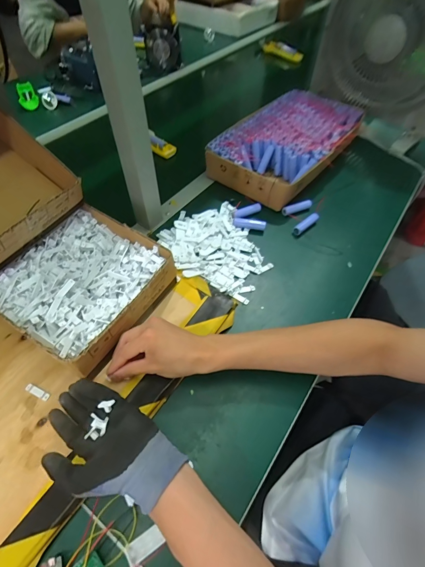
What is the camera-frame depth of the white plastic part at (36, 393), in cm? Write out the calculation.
Edges: (26, 386), (48, 398)
Physical size parallel to the image plane ≈ 3.5 cm
Apparent size = √((48 - 26)² + (398 - 386)²) = 25 px
Focal length ≈ 300 px
Depth = focal length · physical size / apparent size = 300 · 3.5 / 25 = 42.0 cm
